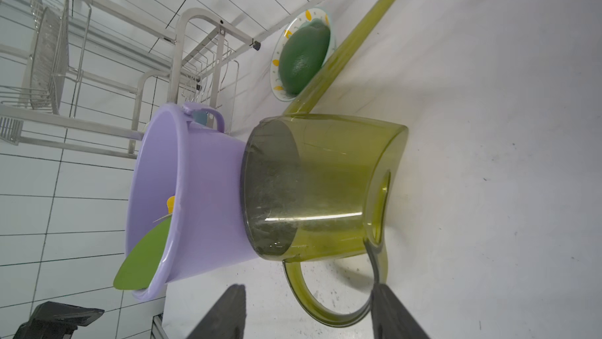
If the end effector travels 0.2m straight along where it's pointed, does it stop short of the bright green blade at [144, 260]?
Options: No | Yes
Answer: No
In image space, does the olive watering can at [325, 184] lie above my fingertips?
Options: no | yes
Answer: yes
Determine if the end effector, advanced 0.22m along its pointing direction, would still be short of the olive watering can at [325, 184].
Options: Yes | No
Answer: No
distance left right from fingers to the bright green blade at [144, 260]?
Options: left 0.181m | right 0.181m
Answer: left 0.181m
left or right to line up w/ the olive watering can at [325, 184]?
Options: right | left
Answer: right
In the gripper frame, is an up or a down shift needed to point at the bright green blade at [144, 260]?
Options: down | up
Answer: down
